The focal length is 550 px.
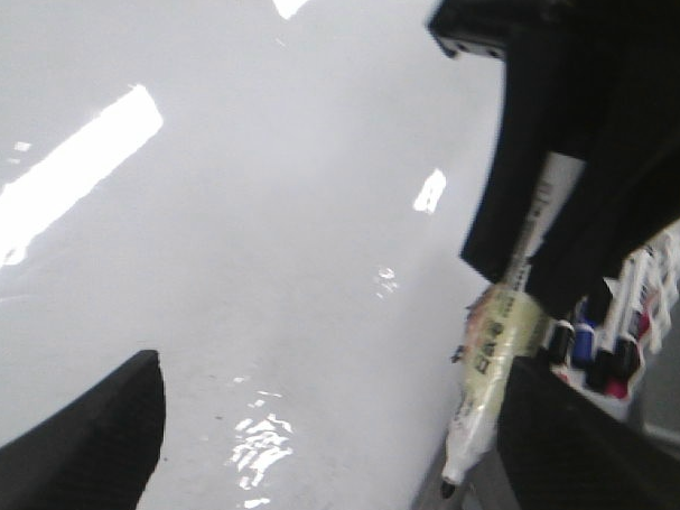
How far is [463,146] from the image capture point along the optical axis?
36.7 cm

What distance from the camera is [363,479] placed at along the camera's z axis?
26.7 centimetres

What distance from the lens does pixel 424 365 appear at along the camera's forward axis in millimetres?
301

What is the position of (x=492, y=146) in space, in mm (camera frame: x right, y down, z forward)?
(104, -74, 376)

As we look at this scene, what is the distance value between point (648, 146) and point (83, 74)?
0.871 ft

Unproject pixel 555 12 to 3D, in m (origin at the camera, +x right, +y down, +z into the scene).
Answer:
(0.060, -0.068, 0.154)

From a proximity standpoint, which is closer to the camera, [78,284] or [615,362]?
[78,284]

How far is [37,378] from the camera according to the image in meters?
0.233

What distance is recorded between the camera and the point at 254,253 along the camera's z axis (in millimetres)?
287

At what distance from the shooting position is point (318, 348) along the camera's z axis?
282 millimetres

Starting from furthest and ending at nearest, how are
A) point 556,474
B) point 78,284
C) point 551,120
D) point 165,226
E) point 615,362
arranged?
point 615,362 → point 165,226 → point 78,284 → point 551,120 → point 556,474

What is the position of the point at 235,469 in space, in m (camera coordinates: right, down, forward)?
(-0.046, 0.094, 0.249)

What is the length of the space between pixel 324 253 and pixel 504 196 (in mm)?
154

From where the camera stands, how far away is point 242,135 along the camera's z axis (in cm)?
30.9

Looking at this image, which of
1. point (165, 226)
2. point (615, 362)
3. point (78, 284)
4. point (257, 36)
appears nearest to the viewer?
point (78, 284)

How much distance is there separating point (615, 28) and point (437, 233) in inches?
7.68

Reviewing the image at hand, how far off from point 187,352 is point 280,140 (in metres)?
0.131

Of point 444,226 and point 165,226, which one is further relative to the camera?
point 444,226

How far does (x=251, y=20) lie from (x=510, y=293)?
25.3 centimetres

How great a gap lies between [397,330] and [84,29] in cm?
23.4

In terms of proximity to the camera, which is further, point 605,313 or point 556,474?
point 605,313

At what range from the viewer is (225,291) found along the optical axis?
0.275 metres

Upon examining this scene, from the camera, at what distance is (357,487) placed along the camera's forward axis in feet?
0.869
